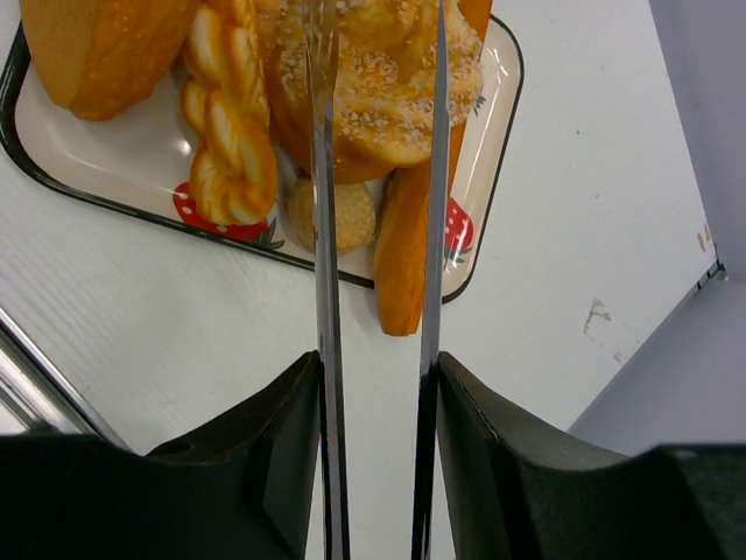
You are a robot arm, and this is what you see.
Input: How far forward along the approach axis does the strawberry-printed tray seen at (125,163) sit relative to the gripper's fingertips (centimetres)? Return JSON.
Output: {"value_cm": 16.7}
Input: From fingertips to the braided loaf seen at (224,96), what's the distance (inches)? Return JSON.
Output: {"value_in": 8.1}
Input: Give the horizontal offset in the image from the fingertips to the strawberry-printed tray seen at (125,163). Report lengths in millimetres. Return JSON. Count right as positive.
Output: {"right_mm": -165}
